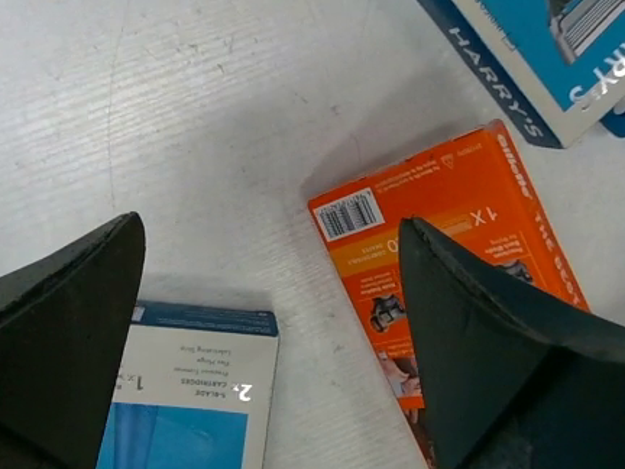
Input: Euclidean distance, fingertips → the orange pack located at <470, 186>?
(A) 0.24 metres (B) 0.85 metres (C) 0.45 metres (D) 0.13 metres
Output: (D)
